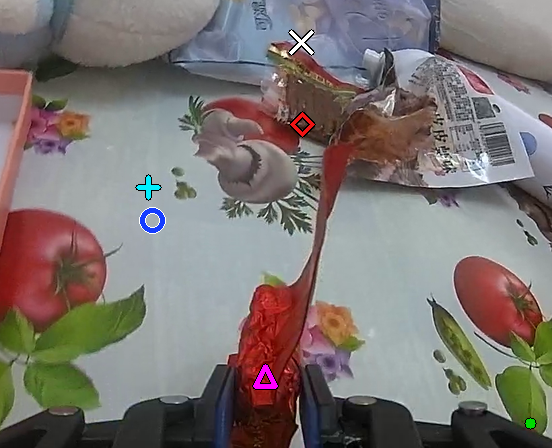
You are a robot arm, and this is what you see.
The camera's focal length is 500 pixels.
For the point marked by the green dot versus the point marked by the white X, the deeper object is the point marked by the white X.
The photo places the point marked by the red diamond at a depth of 326 millimetres.
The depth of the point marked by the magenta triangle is 132 millimetres.
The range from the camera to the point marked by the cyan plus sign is 254 millimetres.
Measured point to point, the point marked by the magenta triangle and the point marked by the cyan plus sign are 149 millimetres apart.
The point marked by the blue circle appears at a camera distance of 238 millimetres.
